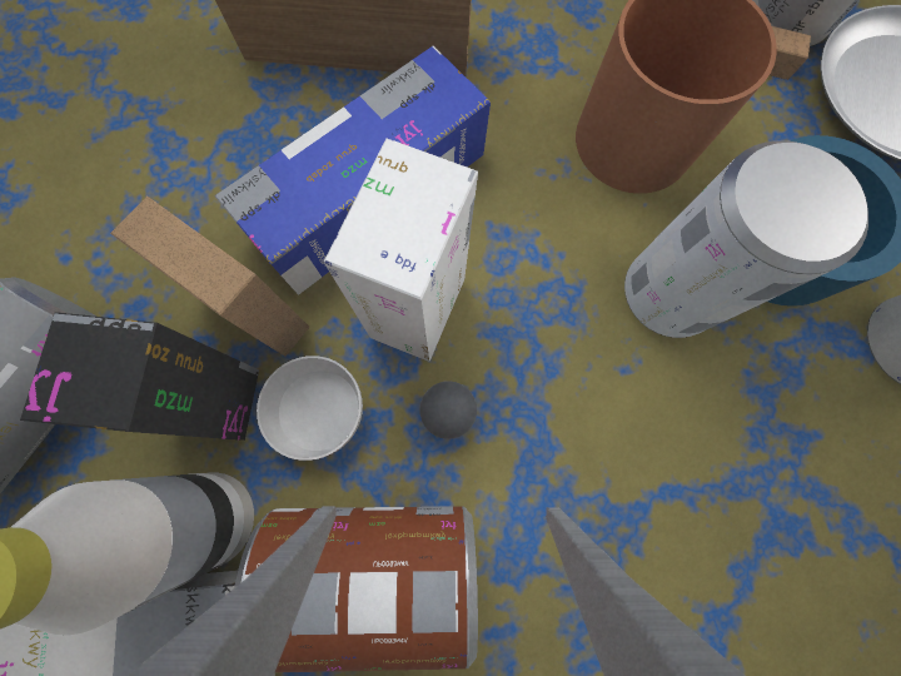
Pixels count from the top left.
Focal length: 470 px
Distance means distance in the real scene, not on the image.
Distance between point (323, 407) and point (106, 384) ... 12.6 cm
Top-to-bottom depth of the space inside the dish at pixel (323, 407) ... 2.2 cm
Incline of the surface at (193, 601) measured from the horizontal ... 0°
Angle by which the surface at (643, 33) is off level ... 90°
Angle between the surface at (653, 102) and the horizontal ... 90°
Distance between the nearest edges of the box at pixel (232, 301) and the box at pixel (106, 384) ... 1.7 cm
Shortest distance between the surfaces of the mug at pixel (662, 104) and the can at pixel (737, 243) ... 4.4 cm
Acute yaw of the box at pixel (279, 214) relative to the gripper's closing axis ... 41°
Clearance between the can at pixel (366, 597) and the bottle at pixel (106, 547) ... 2.0 cm
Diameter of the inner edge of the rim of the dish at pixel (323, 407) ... 5.9 cm
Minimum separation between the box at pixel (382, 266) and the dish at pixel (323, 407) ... 2.6 cm
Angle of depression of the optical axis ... 76°
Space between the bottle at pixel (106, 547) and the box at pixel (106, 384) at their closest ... 2.1 cm
